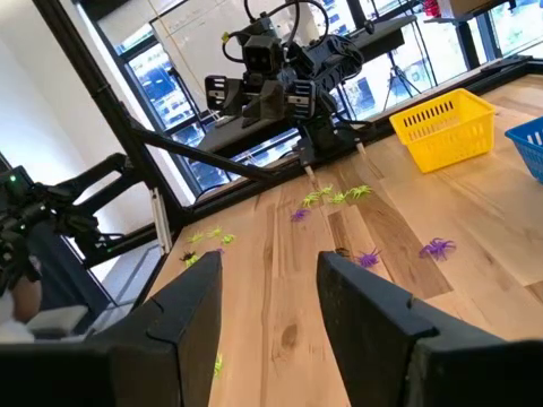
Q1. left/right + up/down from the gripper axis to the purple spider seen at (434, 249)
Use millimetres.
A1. 187 millimetres right, 117 millimetres down

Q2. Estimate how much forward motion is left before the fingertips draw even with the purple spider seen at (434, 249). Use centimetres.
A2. Roughly 23.6 centimetres

